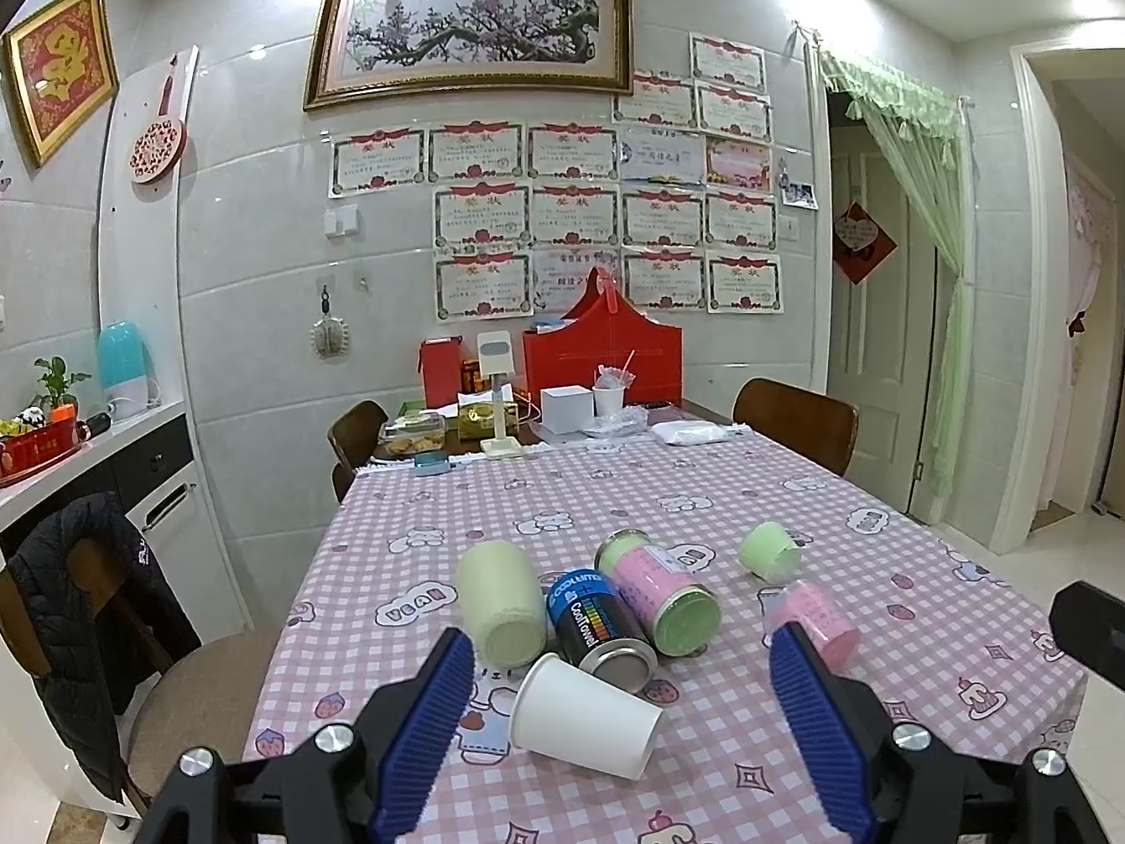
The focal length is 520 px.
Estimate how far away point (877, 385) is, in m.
2.343
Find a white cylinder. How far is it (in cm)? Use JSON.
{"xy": [570, 716], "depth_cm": 30.4}
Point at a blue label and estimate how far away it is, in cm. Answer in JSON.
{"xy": [580, 584], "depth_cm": 43.5}
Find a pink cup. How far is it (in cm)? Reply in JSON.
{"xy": [804, 603], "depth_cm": 41.4}
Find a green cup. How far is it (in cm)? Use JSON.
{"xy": [766, 554], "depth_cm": 52.6}
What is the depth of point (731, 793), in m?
0.300
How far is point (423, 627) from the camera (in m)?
0.473
